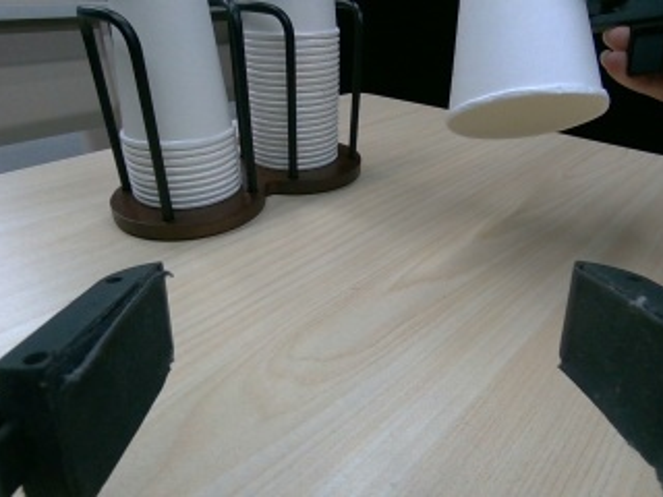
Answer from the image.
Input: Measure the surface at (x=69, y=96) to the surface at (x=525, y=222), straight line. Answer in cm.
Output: Just about 162.0 centimetres.
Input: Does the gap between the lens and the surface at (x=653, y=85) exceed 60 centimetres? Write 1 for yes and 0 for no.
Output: 0
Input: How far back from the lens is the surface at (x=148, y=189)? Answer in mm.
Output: Somewhere near 289 millimetres.
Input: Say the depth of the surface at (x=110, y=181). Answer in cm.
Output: 36.6 centimetres or so.
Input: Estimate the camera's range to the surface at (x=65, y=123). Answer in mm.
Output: Approximately 1507 millimetres.
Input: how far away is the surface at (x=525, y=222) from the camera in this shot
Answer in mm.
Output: 310 millimetres or so.
